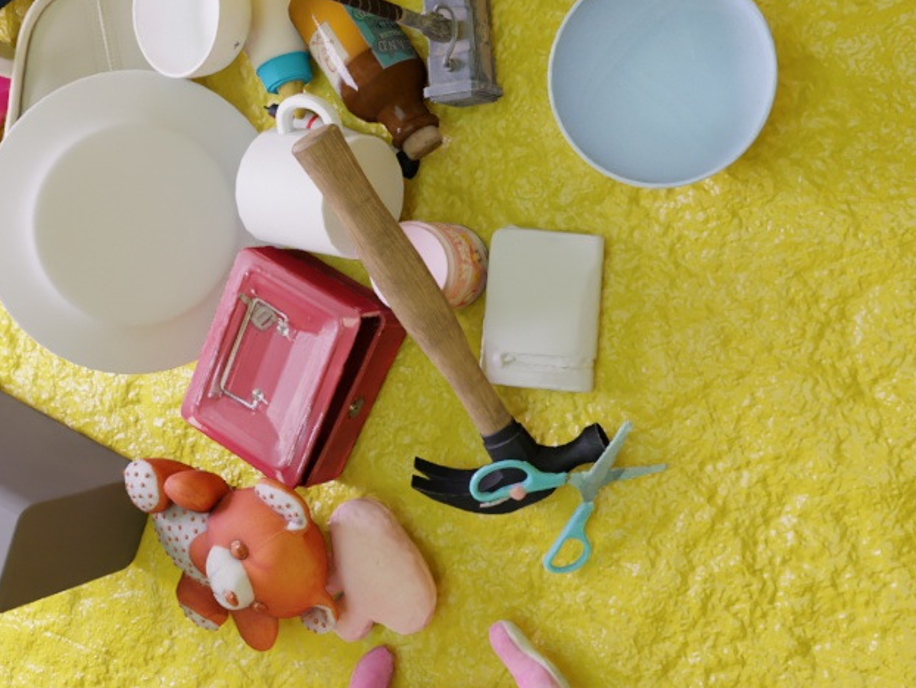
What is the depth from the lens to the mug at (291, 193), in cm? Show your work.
Opposite edges: (269, 129), (395, 215)
Actual size across the view ≈ 11.4 cm
Size in pixels = √((395 − 269)² + (215 − 129)²) = 153 px
Focal length ≈ 1350 px
Distance = focal length × actual size / size in pixels = 1350 × 11.4 / 153 = 100.6 cm
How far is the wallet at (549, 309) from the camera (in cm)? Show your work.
Opposite edges: (541, 229), (541, 389)
Actual size across the view ≈ 11.5 cm
Size in pixels = 389 − 229 = 160 px
Distance = focal length × actual size / size in pixels = 1350 × 11.5 / 160 = 97.0 cm
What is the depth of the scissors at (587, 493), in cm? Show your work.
Opposite edges: (553, 573), (664, 464)
Actual size across the view ≈ 10.8 cm
Size in pixels = √((664 − 553)² + (573 − 464)²) = 156 px
Distance = focal length × actual size / size in pixels = 1350 × 10.8 / 156 = 93.5 cm
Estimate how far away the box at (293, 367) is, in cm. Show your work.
Opposite edges: (333, 268), (244, 461)
Actual size across the view ≈ 16.3 cm
Size in pixels = √((333 − 244)² + (461 − 268)²) = 213 px
Distance = focal length × actual size / size in pixels = 1350 × 16.3 / 213 = 103.3 cm
